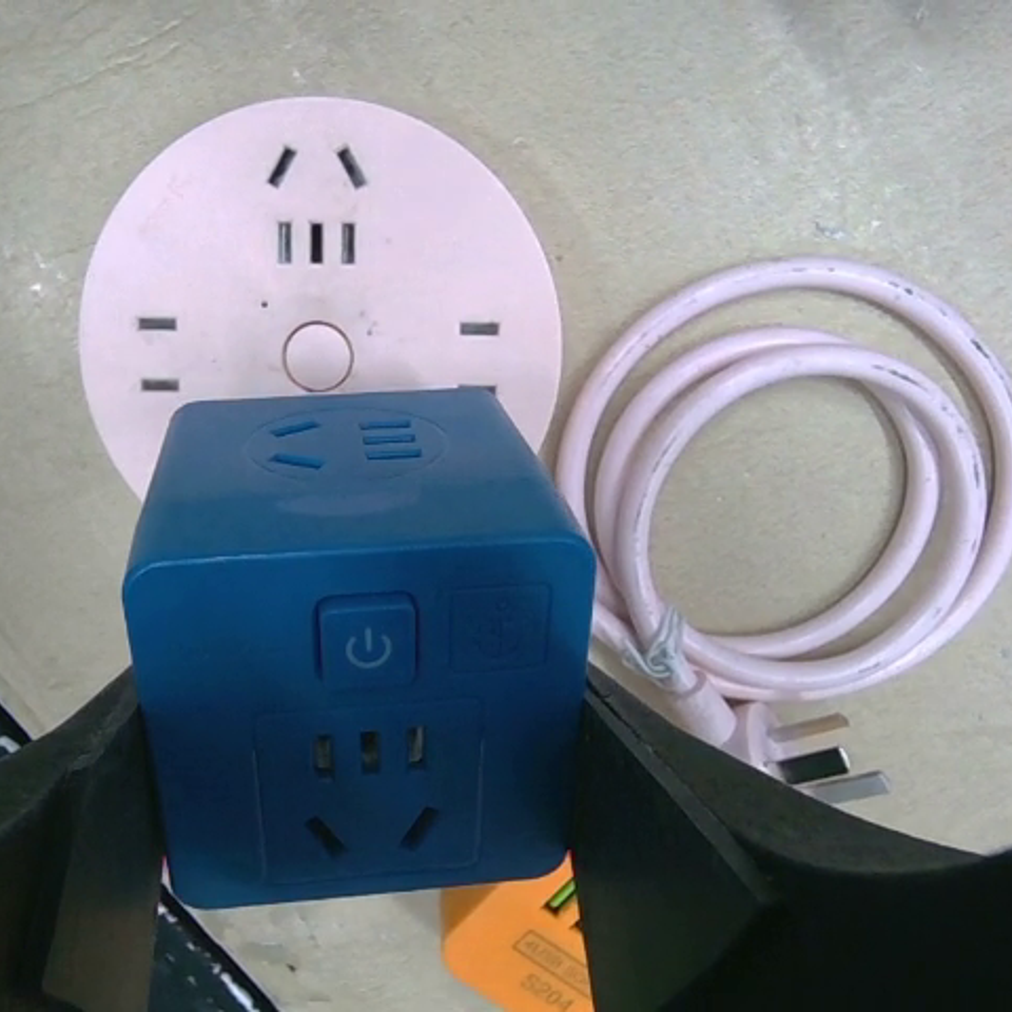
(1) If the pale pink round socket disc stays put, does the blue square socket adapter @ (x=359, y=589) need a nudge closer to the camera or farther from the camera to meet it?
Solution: Farther.
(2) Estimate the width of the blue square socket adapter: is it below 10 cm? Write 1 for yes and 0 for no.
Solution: 1
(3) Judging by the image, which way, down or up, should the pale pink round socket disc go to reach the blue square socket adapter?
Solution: Down.
